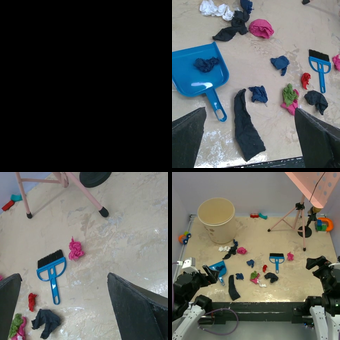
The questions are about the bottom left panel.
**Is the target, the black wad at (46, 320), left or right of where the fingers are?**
Left

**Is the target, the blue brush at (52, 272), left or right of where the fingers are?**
Left

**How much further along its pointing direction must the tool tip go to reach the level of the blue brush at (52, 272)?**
201 mm

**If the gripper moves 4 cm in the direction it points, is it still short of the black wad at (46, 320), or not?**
Yes

